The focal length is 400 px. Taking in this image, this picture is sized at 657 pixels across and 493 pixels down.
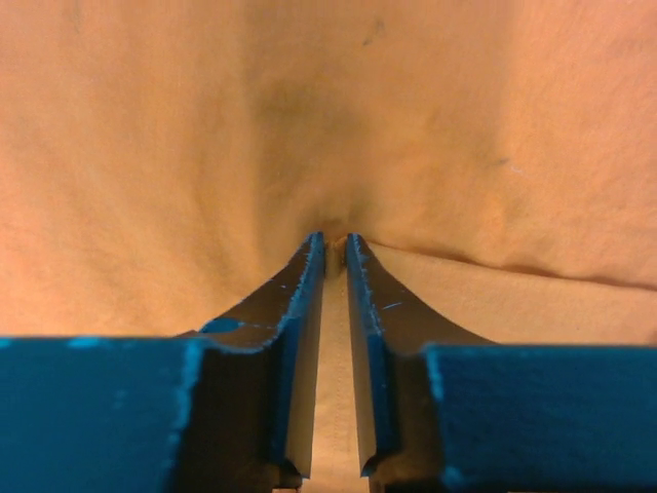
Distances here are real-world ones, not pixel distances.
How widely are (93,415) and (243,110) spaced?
12.4 centimetres

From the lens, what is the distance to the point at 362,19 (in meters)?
0.131

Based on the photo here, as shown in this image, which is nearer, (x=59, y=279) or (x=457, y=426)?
(x=457, y=426)

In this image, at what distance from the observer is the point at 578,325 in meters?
0.162

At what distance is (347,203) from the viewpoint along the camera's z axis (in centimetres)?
15.6

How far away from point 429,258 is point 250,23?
0.105m

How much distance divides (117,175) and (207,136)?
3.9cm

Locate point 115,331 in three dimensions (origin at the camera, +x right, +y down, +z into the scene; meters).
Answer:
(-0.094, 0.035, 0.179)

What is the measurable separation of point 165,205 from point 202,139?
0.030 m

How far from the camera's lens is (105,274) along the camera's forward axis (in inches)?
6.72

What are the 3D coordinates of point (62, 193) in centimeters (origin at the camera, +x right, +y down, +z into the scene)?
(-10.6, -2.3, 16.1)

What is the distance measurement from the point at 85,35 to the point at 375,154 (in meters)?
0.108

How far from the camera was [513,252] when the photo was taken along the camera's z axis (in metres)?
0.157

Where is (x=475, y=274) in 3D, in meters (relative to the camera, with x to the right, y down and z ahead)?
(0.059, 0.009, 0.162)

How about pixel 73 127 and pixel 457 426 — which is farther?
pixel 73 127

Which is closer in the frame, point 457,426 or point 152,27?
point 457,426

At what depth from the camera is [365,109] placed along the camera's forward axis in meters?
0.141

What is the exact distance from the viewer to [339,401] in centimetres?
17.9

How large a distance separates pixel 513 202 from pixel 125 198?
0.147m

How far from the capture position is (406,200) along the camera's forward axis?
155 mm

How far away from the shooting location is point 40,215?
164mm
